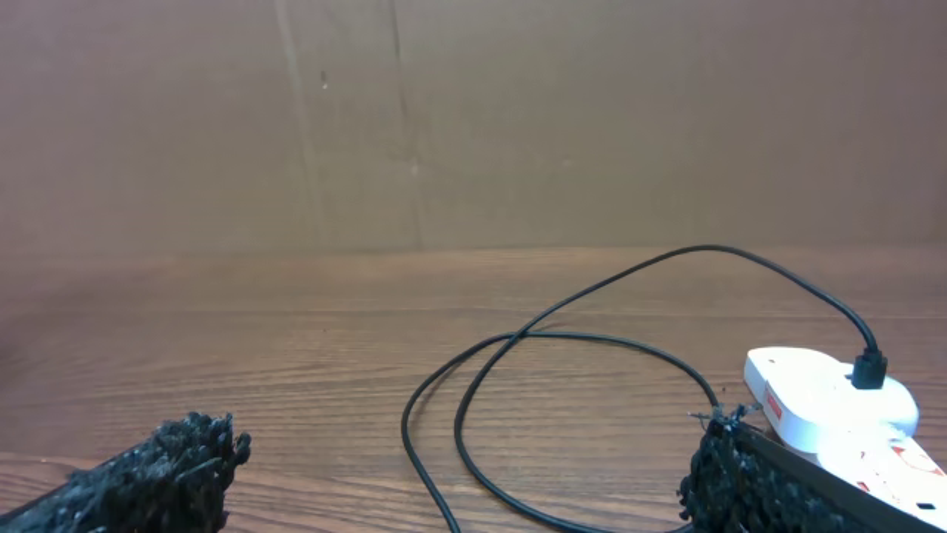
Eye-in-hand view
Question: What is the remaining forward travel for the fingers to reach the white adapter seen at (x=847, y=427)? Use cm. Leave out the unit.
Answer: 13.2

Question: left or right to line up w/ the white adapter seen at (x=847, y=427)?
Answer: right

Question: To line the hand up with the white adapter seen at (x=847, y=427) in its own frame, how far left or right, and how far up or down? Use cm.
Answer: 20.9 to the right, 12.1 down

